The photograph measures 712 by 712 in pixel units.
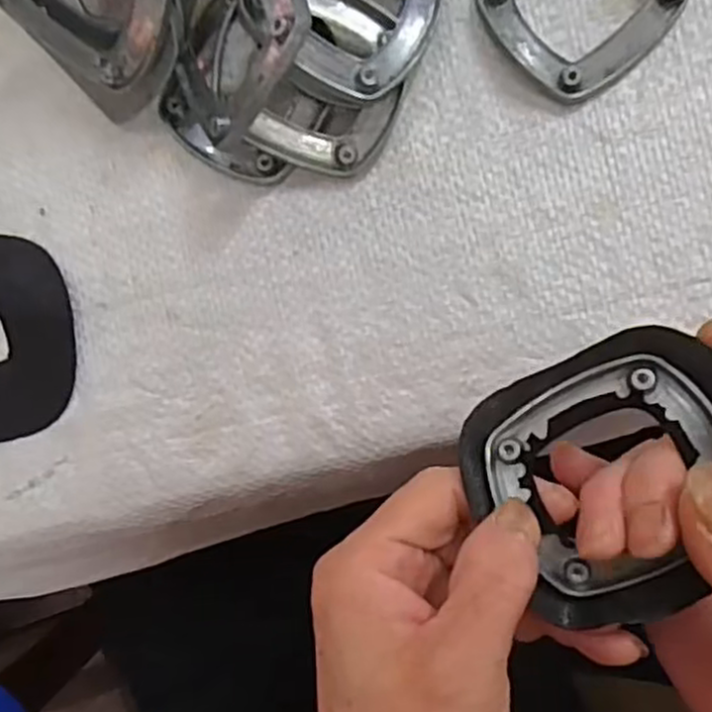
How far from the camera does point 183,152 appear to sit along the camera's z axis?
0.272 metres

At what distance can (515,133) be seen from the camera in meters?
0.260

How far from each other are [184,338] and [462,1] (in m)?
0.152

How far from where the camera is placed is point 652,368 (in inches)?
7.74

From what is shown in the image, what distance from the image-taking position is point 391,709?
17.4 cm

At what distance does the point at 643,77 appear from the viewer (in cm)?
25.7

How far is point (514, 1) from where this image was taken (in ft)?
0.848

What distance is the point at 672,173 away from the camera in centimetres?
25.4

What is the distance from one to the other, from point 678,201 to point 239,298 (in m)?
0.155

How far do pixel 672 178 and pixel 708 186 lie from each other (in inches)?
0.47

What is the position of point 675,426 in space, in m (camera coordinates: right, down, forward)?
(0.085, 0.020, 0.192)

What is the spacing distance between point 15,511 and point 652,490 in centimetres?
22.5

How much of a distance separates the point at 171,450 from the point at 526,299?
0.139 m

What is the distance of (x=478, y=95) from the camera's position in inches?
10.34

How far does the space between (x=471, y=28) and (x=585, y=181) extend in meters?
0.066

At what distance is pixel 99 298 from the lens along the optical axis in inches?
10.79

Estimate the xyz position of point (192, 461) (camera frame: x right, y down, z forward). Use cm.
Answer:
(-6.0, 4.1, 26.7)

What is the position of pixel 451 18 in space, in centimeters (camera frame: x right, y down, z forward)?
(3.3, -11.4, 26.4)
